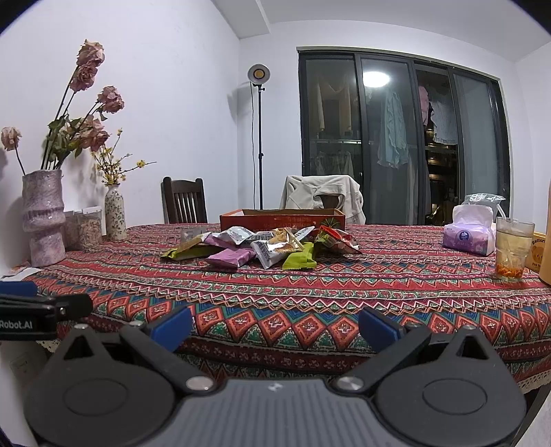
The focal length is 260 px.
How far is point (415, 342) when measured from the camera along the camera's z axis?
0.239 feet

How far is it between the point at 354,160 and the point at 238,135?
3.570 ft

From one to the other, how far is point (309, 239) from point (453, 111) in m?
3.179

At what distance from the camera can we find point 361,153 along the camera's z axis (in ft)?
7.032

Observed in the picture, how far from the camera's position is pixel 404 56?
1730 mm

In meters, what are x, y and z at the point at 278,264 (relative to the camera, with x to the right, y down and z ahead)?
(0.003, 0.029, 0.449)

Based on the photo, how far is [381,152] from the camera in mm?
2222

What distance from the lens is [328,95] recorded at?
2082 mm

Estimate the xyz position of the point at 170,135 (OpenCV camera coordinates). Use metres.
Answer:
(-0.557, -0.596, 1.179)

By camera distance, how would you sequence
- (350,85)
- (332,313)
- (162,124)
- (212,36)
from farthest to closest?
1. (350,85)
2. (212,36)
3. (162,124)
4. (332,313)

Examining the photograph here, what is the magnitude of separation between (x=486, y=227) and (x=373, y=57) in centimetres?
229.3

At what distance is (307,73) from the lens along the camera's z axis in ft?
6.718

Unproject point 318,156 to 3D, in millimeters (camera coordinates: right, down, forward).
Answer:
(387, -847, 2248)

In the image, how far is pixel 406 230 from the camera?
81.3cm

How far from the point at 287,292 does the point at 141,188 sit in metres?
0.966

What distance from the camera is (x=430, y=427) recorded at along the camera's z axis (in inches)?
1.39

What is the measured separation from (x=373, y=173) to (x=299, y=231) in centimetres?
207.4

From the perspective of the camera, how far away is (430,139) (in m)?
2.514

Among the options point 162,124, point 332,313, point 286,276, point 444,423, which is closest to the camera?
point 444,423

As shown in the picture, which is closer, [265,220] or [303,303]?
[303,303]

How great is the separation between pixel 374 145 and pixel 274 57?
1.292 metres

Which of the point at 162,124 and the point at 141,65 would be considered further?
the point at 162,124

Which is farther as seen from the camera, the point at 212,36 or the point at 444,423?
the point at 212,36
